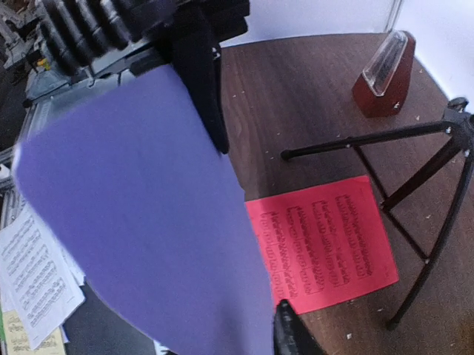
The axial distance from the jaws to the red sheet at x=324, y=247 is 25.1 cm.
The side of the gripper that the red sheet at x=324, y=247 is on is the right.
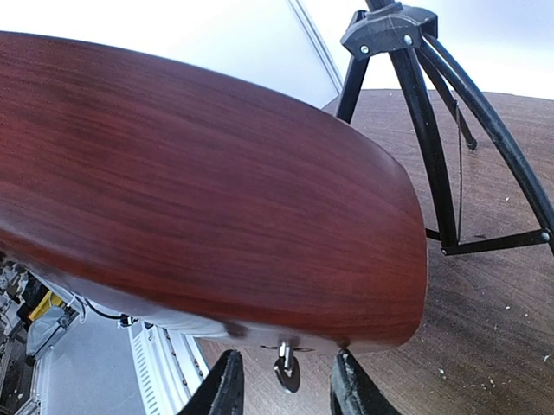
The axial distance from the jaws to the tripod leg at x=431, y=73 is 20.1 cm.
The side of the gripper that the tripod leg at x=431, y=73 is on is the right.
